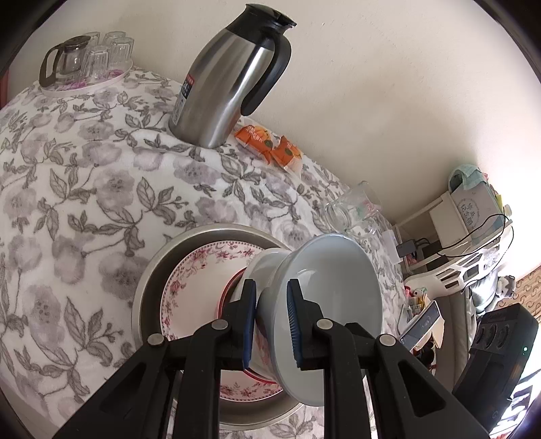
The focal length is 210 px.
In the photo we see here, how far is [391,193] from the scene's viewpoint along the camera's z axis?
0.650m

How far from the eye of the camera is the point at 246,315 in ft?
0.279

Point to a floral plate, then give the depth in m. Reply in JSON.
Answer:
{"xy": [196, 280], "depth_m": 0.210}

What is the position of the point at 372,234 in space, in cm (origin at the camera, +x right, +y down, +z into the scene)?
(30.5, 0.7, 56.2)

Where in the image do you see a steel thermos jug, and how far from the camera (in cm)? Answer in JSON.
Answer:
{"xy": [230, 84], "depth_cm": 24.9}

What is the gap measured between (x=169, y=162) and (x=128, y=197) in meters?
0.085

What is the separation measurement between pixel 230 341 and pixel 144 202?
0.790 feet

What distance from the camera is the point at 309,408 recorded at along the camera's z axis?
226mm

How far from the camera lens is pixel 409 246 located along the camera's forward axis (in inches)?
21.01

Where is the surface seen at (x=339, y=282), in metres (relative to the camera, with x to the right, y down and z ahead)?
(0.054, 0.038, 0.150)

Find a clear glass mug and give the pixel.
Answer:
[355,209]

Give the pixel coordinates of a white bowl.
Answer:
(262, 267)

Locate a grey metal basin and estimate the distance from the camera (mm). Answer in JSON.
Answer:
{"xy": [149, 270], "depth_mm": 163}

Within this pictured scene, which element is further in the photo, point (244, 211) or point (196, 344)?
point (244, 211)

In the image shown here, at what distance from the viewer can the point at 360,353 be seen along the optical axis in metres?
0.064

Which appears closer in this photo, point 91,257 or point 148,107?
point 91,257

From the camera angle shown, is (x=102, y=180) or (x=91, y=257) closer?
(x=91, y=257)

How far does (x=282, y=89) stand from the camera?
428 millimetres

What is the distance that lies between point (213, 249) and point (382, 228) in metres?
0.606

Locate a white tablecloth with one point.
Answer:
(85, 189)

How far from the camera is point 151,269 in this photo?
0.542ft

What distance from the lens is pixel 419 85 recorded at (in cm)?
33.3

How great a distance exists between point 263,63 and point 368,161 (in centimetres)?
46.1
